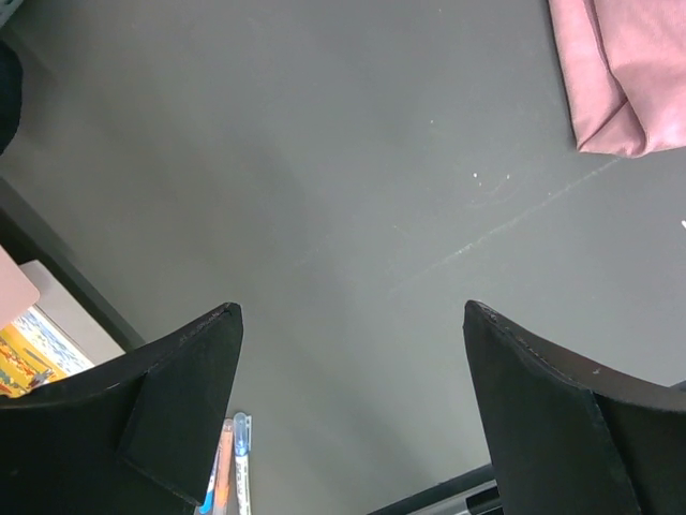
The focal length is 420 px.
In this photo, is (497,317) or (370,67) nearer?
(497,317)

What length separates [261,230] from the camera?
1.000 feet

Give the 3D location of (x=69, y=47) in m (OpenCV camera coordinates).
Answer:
(-0.183, -0.138, 0.271)

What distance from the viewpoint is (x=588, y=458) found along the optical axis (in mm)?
69

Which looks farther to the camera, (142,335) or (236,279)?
(142,335)

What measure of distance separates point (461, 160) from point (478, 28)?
7.7 cm

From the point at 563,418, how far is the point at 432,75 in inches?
9.03

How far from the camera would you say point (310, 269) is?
0.31 metres

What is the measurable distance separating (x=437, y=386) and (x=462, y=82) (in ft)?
0.75

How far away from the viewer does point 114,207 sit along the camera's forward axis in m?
0.31

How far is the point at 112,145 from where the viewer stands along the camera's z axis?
29.2 centimetres

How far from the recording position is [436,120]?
266mm

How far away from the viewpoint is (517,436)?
3.91 inches

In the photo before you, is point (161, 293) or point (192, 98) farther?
point (161, 293)

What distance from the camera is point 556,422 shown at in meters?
0.08

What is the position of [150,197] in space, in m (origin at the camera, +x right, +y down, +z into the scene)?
(-0.144, -0.044, 0.304)

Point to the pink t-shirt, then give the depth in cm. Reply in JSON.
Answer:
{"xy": [632, 75], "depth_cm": 23.7}

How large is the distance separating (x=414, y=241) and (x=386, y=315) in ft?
0.21
